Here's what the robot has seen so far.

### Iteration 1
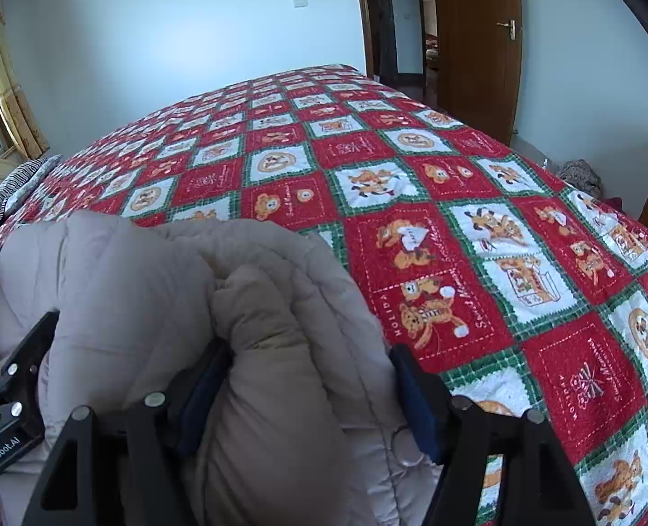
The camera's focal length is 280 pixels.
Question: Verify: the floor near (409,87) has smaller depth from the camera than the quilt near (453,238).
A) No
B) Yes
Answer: A

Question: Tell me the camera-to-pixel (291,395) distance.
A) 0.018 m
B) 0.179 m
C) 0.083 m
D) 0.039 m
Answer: C

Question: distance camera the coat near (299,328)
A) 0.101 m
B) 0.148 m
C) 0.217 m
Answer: A

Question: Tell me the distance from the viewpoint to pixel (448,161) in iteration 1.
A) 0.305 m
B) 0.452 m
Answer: A


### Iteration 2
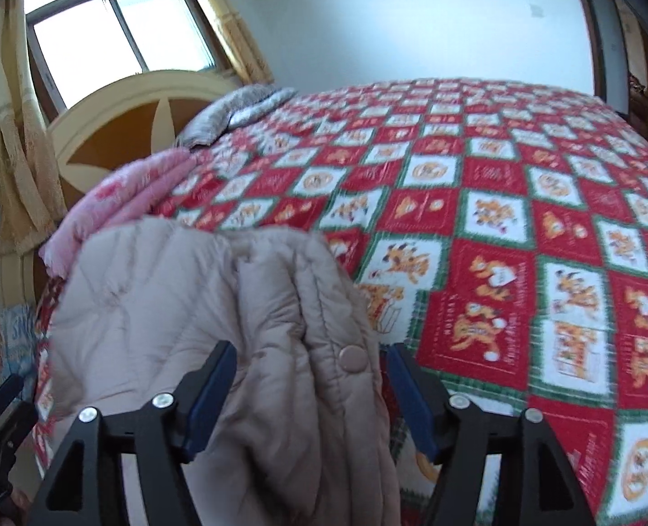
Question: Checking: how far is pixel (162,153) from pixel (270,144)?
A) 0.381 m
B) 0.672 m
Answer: A

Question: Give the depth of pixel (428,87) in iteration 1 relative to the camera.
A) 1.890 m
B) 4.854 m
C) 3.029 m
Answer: C

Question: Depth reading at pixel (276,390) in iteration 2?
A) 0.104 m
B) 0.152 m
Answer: A

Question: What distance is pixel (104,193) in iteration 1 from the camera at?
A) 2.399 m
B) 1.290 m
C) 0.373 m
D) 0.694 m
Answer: C

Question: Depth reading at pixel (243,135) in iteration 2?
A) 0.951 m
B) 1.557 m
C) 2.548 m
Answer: A

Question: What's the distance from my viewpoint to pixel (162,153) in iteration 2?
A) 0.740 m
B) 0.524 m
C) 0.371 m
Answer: A

